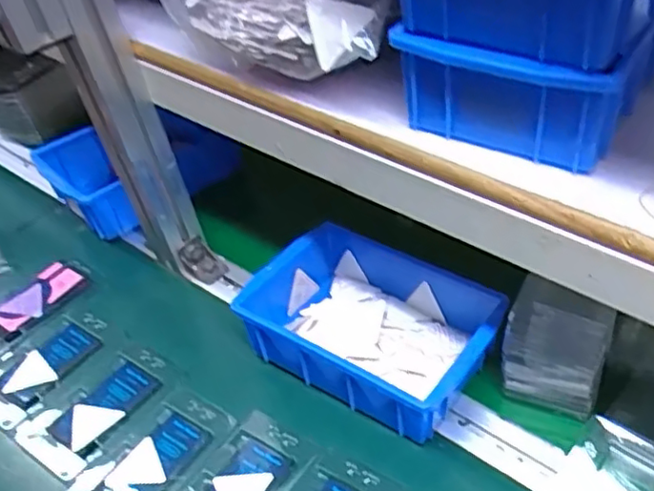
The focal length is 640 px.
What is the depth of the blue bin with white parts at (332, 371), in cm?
55.8
